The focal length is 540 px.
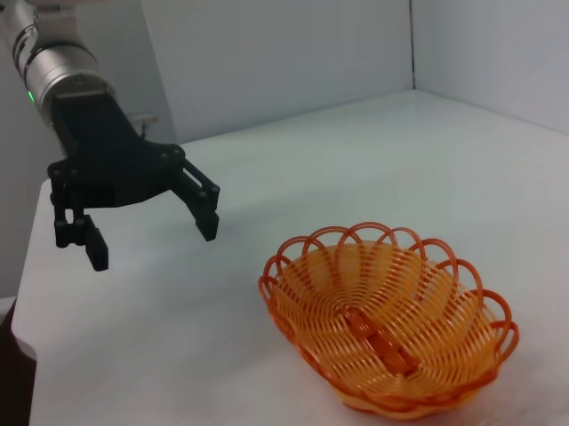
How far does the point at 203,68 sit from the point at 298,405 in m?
0.614

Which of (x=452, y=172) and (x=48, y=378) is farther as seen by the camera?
(x=452, y=172)

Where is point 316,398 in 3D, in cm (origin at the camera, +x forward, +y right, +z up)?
(30.4, 1.5, -10.4)

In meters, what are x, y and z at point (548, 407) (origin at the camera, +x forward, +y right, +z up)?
(0.273, 0.129, -0.097)

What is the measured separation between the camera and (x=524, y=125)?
0.659 m

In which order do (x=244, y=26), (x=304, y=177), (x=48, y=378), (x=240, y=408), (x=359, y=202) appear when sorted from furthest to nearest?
(x=244, y=26) → (x=304, y=177) → (x=359, y=202) → (x=48, y=378) → (x=240, y=408)

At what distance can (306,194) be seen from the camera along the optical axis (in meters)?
0.569

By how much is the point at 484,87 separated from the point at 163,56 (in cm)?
45.2

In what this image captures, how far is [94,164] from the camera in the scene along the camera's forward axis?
32.7cm

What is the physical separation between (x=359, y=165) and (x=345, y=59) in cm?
29.9

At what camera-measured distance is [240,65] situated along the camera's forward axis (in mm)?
816

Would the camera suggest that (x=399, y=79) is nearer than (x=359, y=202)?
No

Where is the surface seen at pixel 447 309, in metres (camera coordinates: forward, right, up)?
(0.323, 0.094, -0.057)

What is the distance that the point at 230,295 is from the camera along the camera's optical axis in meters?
0.415

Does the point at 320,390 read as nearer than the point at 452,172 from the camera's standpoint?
Yes

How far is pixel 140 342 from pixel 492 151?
1.397 feet

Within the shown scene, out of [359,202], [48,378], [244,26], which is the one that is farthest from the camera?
[244,26]

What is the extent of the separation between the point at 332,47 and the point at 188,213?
411 mm

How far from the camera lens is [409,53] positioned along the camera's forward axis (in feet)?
2.870

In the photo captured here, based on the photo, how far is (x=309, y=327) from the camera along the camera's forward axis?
34.4 cm

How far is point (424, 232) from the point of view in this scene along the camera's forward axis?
45.5 centimetres

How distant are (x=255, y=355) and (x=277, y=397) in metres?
0.041

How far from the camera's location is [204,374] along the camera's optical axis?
13.26 inches
